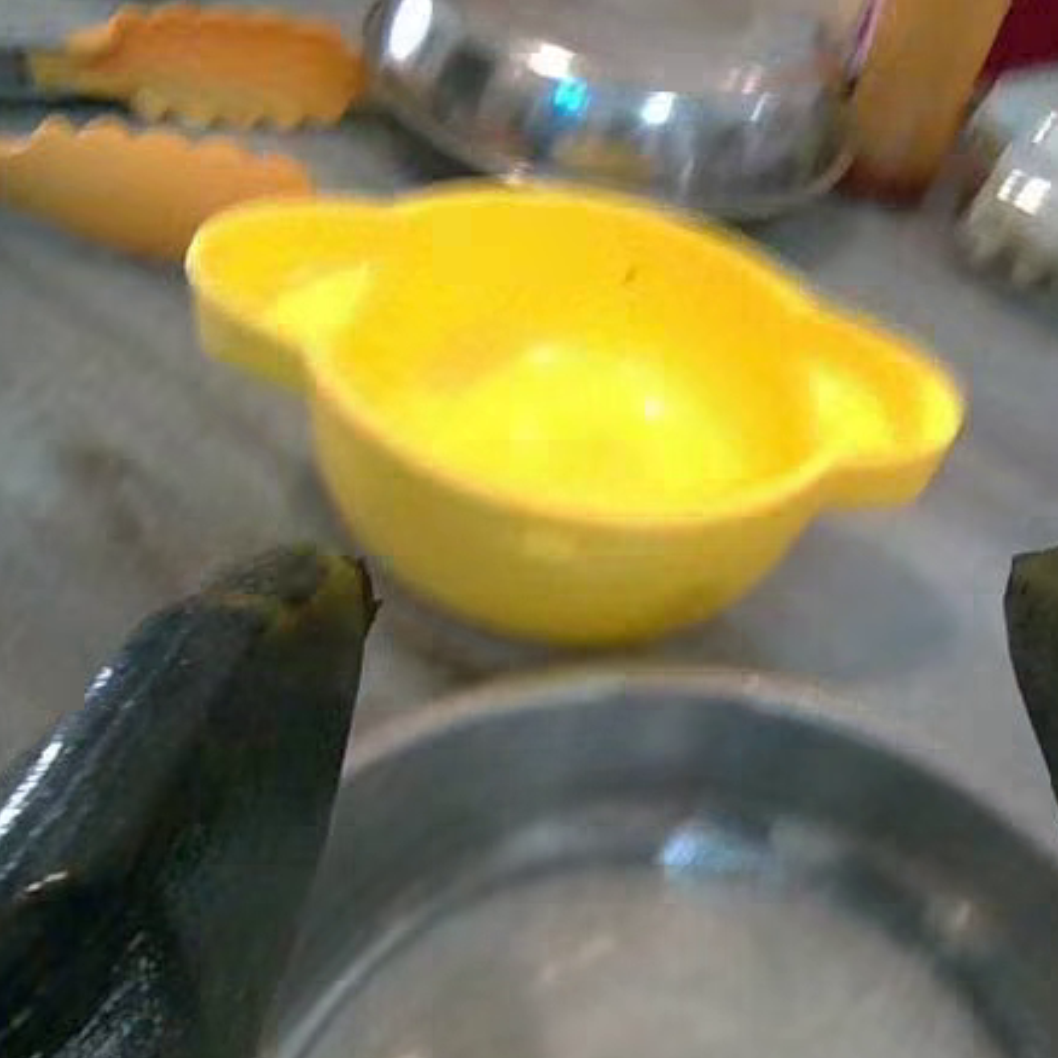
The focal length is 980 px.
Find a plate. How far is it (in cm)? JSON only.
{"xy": [667, 940], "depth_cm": 15.6}
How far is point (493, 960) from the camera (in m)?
0.15
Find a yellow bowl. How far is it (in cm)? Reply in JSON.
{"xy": [578, 448], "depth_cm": 21.5}
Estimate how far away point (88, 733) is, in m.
0.06
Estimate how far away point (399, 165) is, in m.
0.32
